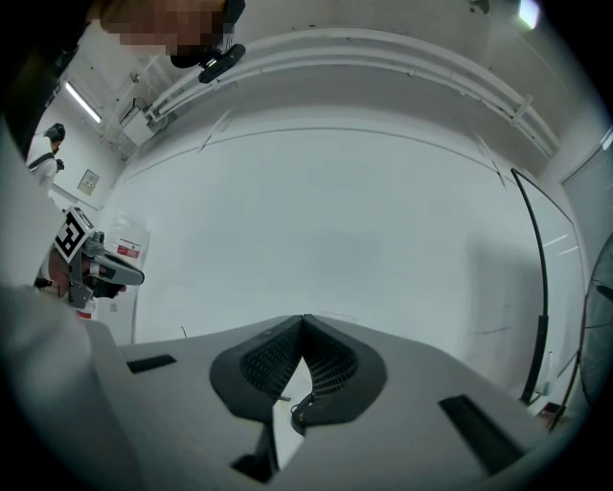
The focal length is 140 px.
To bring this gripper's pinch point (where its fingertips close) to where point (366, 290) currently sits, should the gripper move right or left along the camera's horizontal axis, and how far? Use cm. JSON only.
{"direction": "right", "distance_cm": 22.7}

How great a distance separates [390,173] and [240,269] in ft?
2.837

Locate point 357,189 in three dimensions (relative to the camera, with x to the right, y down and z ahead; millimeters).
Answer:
(247, -252, 638)

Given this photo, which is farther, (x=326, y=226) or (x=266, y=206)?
(x=266, y=206)

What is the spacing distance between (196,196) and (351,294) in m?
1.084

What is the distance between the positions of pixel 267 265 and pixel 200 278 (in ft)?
1.205

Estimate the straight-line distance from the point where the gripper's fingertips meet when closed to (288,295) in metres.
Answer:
0.443

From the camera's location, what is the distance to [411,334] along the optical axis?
15.82 inches

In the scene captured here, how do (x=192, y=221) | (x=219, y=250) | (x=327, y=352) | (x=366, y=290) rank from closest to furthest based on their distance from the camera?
(x=327, y=352) < (x=366, y=290) < (x=219, y=250) < (x=192, y=221)

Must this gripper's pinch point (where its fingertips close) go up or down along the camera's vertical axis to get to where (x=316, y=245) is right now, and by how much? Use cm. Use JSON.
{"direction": "up", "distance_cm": 4.1}

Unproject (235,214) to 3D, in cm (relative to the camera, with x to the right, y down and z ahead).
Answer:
(-36.2, -14.8, 70.0)

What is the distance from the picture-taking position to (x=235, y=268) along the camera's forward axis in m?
0.596

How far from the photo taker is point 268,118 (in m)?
1.054

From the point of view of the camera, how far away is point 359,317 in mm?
457

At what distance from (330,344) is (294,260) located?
0.499 metres

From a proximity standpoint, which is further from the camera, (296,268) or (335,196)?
(335,196)

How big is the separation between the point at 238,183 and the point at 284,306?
0.718 m

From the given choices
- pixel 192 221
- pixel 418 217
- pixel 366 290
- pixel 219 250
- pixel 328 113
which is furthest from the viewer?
pixel 328 113

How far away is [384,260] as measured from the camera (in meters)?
0.511

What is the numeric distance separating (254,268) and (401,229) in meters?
0.637

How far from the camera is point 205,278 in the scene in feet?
1.982

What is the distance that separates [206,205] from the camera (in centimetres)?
77.0

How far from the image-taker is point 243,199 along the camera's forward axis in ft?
2.380

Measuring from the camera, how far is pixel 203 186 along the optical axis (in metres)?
0.846

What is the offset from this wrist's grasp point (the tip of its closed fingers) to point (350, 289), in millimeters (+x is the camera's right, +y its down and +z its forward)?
(169, 113, 390)

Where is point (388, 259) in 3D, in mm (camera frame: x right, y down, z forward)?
(318, 63, 509)

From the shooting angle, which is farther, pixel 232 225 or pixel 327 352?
pixel 232 225
